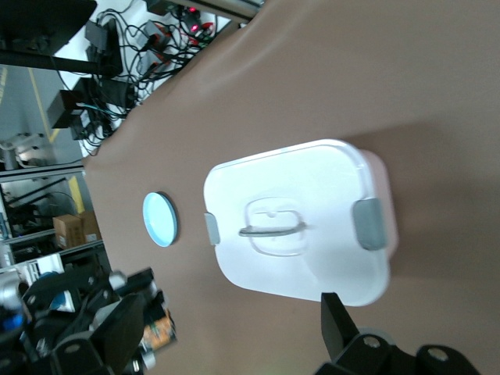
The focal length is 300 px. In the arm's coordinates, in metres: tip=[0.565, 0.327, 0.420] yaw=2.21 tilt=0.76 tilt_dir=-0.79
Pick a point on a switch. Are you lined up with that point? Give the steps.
Switch: at (158, 332)
Spot straight below the gripper: (429, 182)
Error right in the image: about -0.134 m
Error up in the image: about -0.105 m
Image right, in the arm's axes = (cos(yaw), sin(yaw)) = (cos(2.21), sin(2.21)) = (-0.597, 0.803)
Image up, in the arm's axes = (-sin(yaw), cos(yaw)) = (-0.803, -0.597)
Move = error right * image right + error up * image up = -0.134 * (-0.597, 0.803) + (-0.105) * (-0.803, -0.597) = (0.164, -0.045) m
Target = tip + move = (0.565, 0.327) + (0.164, -0.045) = (0.729, 0.282) m
Distance to move = sqrt(0.164^2 + (-0.045)^2) = 0.170 m
Lined up (within 0.02 m)? 0.170 >= 0.02, so no
